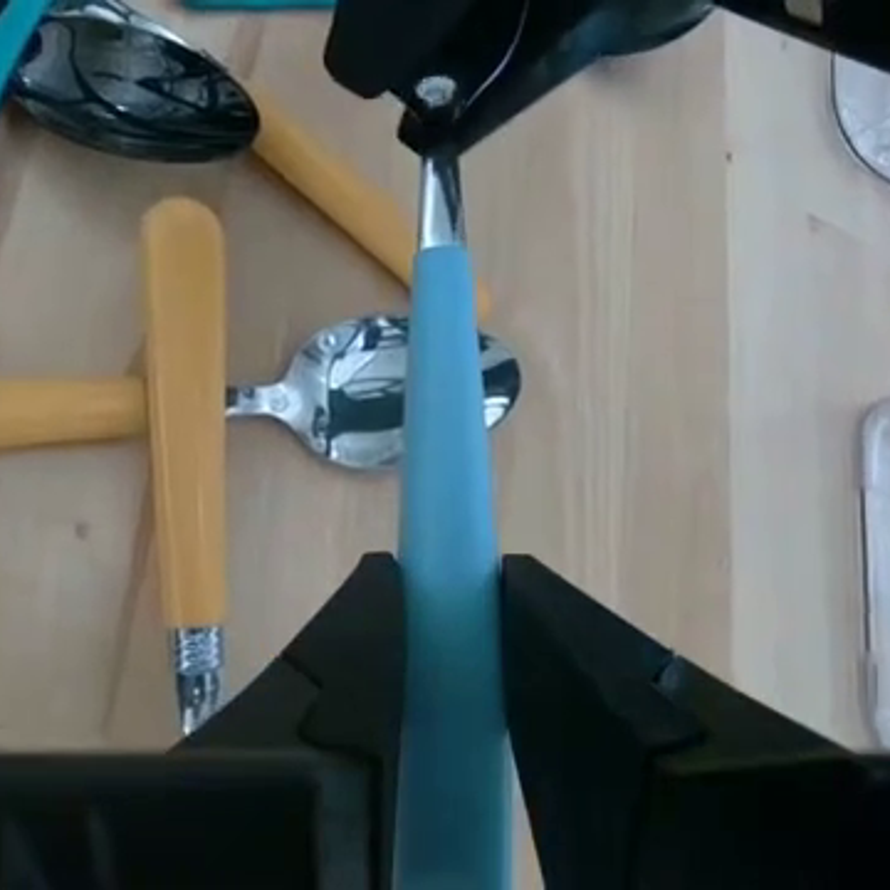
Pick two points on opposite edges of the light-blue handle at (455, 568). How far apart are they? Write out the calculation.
True size ≈ 1.2 cm
Edge pixels: (401, 568), (498, 568)
Size in pixels = 498 − 401 = 97 px
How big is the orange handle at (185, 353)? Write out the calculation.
True size ≈ 9.5 cm
Edge pixels: (185, 199), (185, 626)
Size in pixels = 626 − 199 = 427 px
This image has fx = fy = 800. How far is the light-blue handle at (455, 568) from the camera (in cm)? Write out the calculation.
Depth = focal length × true size ÷ size in pixels = 800 × 1.2 ÷ 97 = 9.9 cm
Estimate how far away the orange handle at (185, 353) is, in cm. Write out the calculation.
Depth = focal length × true size ÷ size in pixels = 800 × 9.5 ÷ 427 = 17.8 cm
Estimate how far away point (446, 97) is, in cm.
12.8
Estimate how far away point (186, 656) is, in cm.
16.8
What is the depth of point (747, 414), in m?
0.282
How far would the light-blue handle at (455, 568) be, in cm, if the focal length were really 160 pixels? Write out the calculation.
Depth = focal length × true size ÷ size in pixels = 160 × 1.2 ÷ 97 = 2.0 cm
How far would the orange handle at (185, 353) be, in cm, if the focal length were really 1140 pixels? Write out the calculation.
Depth = focal length × true size ÷ size in pixels = 1140 × 9.5 ÷ 427 = 25.4 cm
